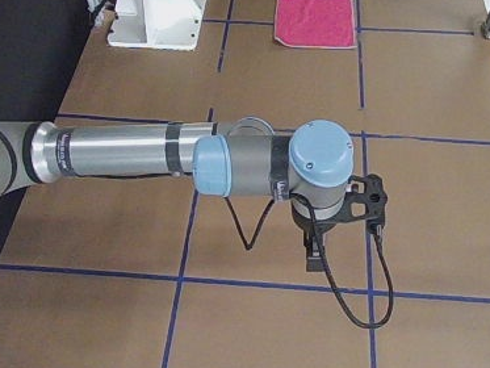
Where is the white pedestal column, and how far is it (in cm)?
(153, 8), 136.2 cm
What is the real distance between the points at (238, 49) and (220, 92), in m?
0.170
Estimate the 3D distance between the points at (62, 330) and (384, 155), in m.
0.808
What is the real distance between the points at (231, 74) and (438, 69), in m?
0.580
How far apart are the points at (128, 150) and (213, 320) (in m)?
0.443
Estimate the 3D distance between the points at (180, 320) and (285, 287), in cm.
22.2
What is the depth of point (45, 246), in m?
1.061
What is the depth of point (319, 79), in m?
1.344
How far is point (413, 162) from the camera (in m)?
1.190
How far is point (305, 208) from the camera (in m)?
0.646
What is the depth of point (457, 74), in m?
1.356
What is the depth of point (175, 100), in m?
1.297
